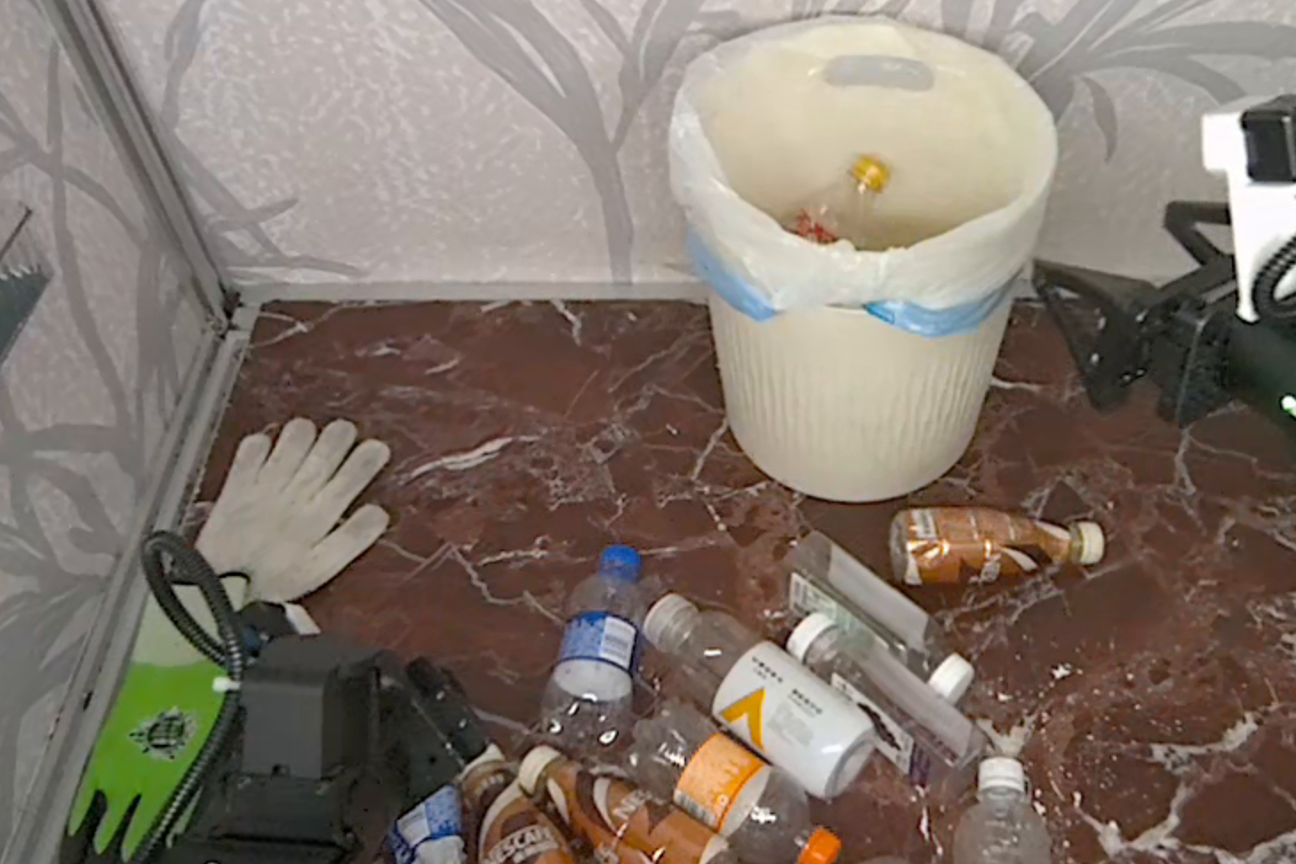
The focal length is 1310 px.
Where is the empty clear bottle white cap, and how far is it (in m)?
(1003, 838), 0.892 m
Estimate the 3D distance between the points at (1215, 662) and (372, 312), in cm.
80.9
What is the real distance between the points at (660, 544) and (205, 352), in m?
0.530
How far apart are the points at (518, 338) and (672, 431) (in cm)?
19.2
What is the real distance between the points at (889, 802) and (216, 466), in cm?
63.2
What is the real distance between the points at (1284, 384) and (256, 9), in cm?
86.0
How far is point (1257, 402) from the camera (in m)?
0.578
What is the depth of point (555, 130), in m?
1.149
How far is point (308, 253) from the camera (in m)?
1.255
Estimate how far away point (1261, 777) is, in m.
0.937
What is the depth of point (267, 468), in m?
1.108
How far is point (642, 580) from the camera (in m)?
1.027
